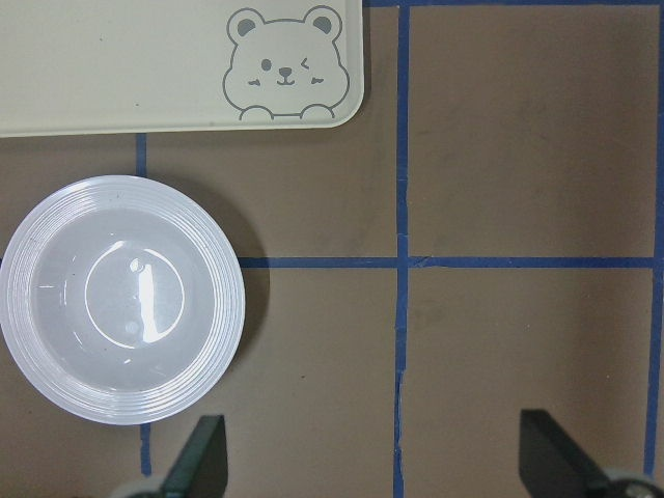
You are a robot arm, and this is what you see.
Cam-frame TCP up/down to face the tray near <90, 66> ... up
claw tip to the round plate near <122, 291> distance (centimeters) ... 35.7
the tray near <90, 66> left-right relation to gripper ... left
the tray near <90, 66> depth (from camera) (centimeters) ... 43.9
